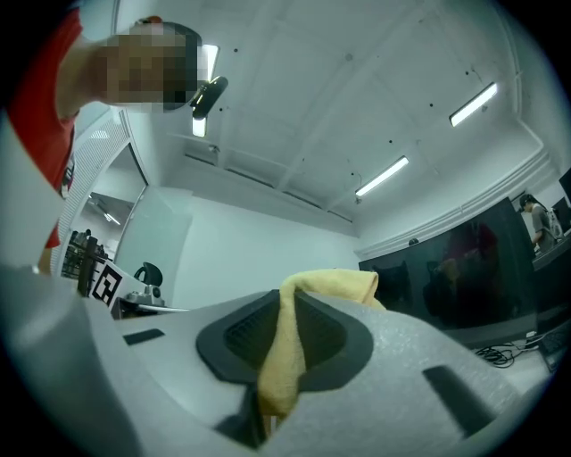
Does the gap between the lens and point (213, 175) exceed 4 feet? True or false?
True.
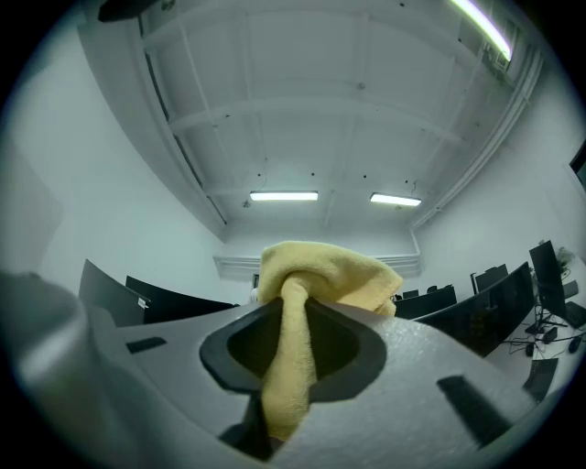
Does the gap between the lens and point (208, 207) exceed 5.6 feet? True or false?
True.
